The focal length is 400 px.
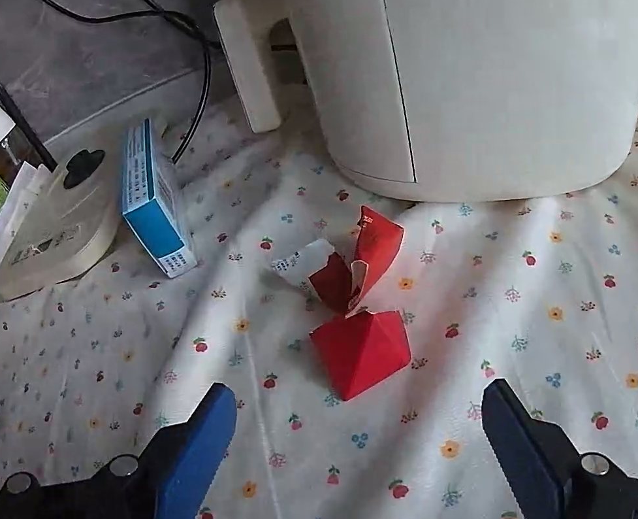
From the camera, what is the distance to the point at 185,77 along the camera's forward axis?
39.2 cm

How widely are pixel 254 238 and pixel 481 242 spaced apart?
0.427ft

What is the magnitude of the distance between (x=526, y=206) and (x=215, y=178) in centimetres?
22.4

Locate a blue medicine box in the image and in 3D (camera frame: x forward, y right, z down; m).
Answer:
(155, 203), at (0.209, -0.091, -0.031)

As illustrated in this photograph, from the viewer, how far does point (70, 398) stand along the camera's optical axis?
0.21 m

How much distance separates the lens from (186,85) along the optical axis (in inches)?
15.60

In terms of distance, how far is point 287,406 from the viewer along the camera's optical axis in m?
0.17

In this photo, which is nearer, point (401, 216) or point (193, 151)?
point (401, 216)

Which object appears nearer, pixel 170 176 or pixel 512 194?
pixel 512 194

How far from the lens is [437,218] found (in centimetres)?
21.3

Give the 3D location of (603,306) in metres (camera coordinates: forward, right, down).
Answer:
(0.154, 0.134, 0.021)

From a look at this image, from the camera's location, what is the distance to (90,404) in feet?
0.68

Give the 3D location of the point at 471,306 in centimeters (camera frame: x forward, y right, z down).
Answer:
(17.3, 6.9, 2.1)

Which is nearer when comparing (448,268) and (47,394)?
(448,268)

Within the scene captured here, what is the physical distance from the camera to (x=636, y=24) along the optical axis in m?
0.12

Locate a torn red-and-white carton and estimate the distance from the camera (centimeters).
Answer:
(356, 267), 16.9 centimeters

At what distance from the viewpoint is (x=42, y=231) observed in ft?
1.04

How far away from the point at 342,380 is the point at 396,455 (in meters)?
0.04

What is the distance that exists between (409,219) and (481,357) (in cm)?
9.0
